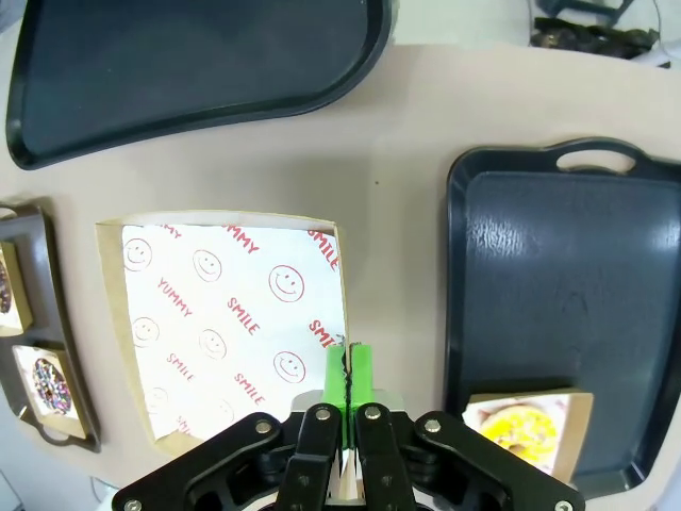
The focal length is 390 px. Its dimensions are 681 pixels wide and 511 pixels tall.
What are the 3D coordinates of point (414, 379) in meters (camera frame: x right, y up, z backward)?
(0.073, -0.116, -0.372)

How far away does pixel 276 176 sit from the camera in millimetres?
351

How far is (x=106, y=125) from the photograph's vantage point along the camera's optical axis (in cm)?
37.1

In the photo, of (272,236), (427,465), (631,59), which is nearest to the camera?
(427,465)

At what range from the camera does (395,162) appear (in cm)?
33.1

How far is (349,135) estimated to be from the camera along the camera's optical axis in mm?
332

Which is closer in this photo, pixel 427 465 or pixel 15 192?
pixel 427 465

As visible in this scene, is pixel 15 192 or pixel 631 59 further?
pixel 15 192

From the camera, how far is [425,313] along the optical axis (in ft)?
1.164

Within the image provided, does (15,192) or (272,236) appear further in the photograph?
(15,192)

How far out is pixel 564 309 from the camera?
1.065ft

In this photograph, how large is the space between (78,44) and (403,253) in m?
0.487

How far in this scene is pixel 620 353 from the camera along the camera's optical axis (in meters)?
0.322

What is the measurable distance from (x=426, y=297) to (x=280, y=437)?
27.3 cm

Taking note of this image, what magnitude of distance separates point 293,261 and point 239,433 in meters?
0.072

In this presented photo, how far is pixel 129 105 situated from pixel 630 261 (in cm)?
55.2

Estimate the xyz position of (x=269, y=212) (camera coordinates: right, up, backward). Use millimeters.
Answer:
(-69, 49, -358)

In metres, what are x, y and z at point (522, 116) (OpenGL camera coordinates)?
(0.162, 0.132, -0.302)

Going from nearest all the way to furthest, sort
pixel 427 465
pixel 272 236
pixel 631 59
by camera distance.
pixel 427 465
pixel 272 236
pixel 631 59

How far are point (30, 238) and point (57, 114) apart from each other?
0.185m

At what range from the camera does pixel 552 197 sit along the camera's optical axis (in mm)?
308

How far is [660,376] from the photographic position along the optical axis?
317 mm

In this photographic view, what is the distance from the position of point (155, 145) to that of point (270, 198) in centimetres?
14.7
